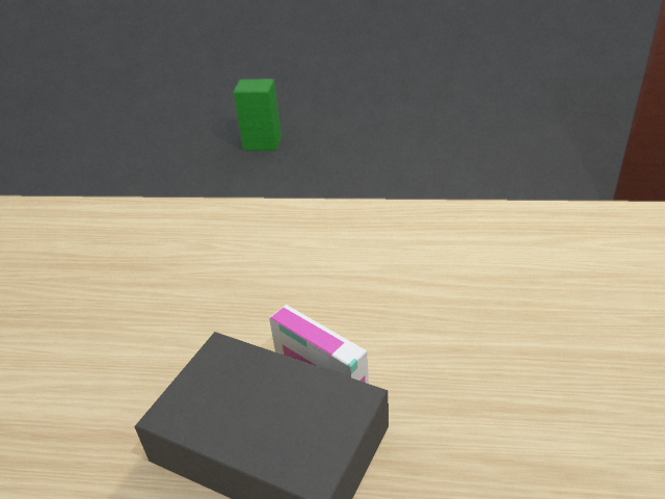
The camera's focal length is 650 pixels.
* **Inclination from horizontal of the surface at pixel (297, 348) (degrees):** 90
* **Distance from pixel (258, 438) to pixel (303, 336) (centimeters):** 7.7
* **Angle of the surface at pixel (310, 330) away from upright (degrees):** 90
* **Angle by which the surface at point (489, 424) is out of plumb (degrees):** 90
